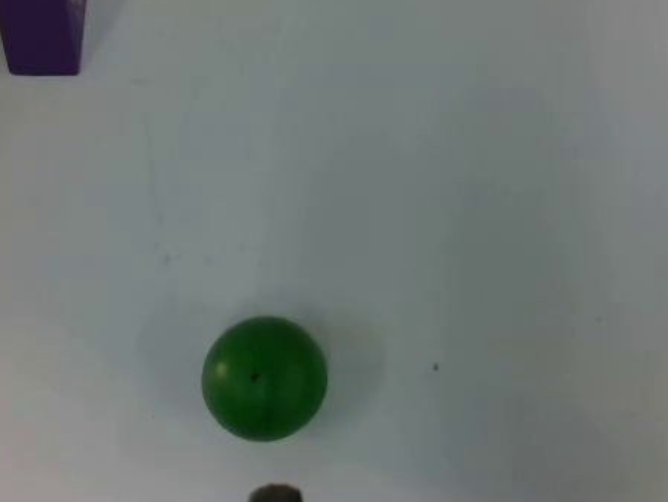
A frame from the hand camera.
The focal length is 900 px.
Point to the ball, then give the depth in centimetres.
(265, 379), 30.8 cm

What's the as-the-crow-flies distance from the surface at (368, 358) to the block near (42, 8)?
18.8 cm.

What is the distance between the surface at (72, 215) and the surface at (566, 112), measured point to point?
20.3 cm.

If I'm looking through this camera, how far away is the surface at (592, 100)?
36.9 cm.

